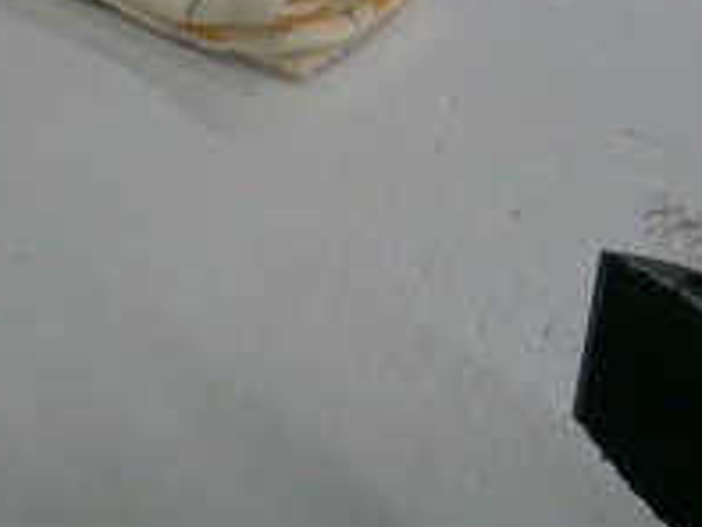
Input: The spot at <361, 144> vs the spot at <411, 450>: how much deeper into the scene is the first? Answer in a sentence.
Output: The gap is 0.054 m.
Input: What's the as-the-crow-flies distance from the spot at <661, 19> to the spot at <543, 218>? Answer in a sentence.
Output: The distance is about 0.092 m.
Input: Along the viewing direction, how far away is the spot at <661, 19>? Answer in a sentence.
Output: It's roughly 0.245 m from the lens.
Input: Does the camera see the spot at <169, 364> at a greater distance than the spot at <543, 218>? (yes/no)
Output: no
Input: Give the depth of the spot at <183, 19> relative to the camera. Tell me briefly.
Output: Close to 0.214 m.
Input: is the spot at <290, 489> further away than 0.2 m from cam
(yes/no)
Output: no
